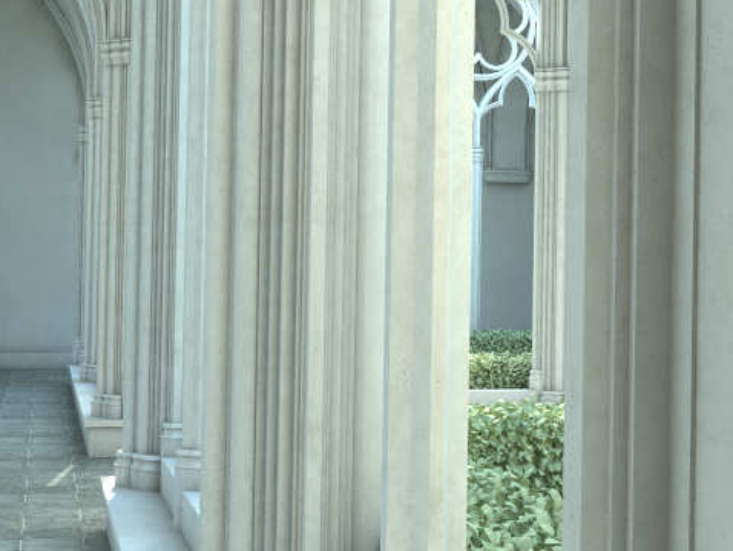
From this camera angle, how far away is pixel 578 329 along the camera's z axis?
129cm

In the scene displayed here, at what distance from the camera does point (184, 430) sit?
756cm

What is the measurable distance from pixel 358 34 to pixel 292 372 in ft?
3.80

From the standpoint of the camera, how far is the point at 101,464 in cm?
1279

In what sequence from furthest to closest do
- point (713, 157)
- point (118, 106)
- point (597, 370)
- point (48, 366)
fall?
point (48, 366), point (118, 106), point (597, 370), point (713, 157)

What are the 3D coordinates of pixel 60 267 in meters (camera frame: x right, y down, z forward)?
(-5.71, -0.15, 25.88)

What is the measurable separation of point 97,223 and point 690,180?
17.2 metres

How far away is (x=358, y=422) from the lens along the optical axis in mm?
4637

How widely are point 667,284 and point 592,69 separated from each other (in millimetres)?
216

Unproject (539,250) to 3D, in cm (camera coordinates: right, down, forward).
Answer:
(187, -27, 1466)

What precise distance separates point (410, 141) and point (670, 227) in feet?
5.97

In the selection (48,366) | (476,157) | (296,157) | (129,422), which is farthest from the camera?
(48,366)

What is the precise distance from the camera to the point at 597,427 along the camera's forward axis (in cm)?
128

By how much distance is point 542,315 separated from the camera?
576 inches

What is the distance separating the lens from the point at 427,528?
302 cm

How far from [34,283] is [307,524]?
2221cm

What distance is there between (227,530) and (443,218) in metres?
1.98

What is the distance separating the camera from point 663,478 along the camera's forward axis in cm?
126

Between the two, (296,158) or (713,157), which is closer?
(713,157)

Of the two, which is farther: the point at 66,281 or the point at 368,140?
the point at 66,281

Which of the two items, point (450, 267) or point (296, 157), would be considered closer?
point (450, 267)

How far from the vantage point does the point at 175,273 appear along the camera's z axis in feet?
29.2

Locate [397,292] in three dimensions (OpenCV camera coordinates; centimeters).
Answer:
(7, 4, 306)
